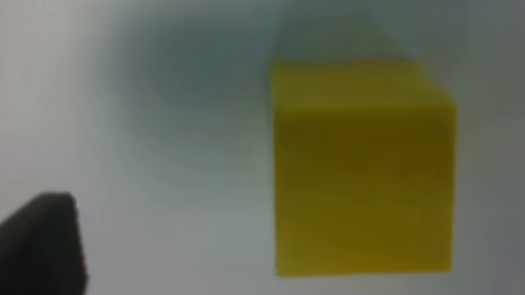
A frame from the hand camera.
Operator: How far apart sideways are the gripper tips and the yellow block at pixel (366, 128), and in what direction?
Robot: right 1.4cm
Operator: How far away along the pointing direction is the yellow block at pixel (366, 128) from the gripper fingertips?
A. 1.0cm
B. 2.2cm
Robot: B. 2.2cm
